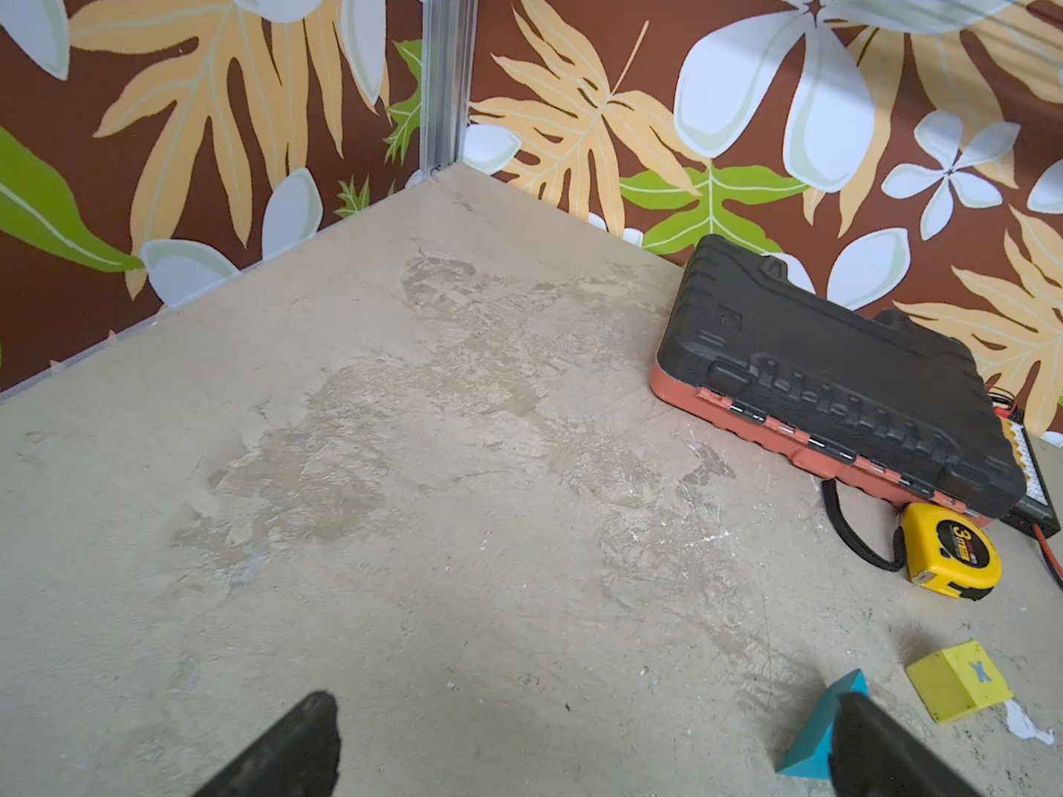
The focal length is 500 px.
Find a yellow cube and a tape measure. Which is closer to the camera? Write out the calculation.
Yellow cube: pixel (957, 679), depth ≈ 26.1 cm
Tape measure: pixel (947, 555), depth ≈ 32.3 cm
Comparison: 26.1 < 32.3
Closer: yellow cube
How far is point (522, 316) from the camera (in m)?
0.41
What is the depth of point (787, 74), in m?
0.45
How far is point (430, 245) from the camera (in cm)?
43.5
